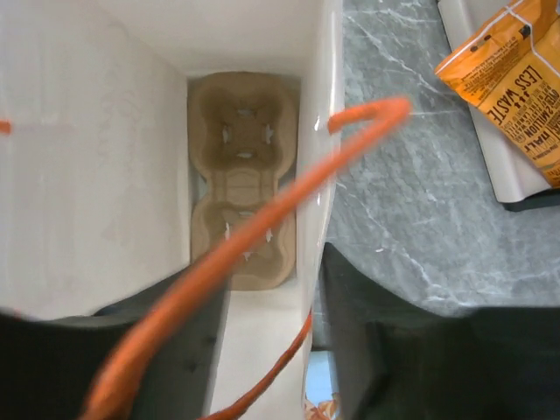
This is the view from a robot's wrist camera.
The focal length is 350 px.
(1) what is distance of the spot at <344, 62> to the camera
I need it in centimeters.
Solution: ~37.1 centimeters
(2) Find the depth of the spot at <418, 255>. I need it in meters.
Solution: ~0.402 meters
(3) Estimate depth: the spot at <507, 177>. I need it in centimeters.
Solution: ~36.9 centimeters
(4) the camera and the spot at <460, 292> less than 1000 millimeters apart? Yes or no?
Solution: yes
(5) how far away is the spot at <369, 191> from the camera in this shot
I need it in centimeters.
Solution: ~39.0 centimeters
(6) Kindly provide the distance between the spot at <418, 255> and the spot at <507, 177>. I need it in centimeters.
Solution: ~12.7 centimeters
